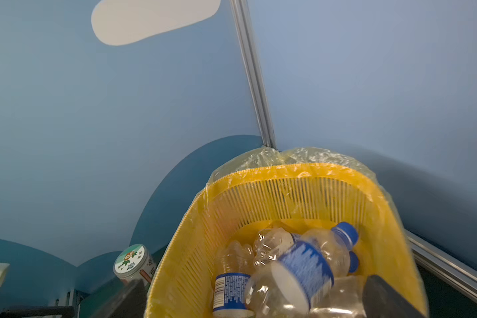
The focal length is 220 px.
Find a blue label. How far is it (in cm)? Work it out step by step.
Location: (230, 283)
Opposite edges: (214, 290), (243, 293)
Apparent span = √((243 − 214)² + (293 − 290)²) = 29 px
Actual span ≈ 4.1 cm
Distance from the camera = focal length × actual span ÷ apparent span = 220 × 4.1 ÷ 29 = 31.1 cm
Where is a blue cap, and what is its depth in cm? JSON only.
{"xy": [345, 230], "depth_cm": 30.1}
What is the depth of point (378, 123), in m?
0.42
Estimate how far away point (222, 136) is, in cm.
69.3
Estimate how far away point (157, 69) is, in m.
0.55
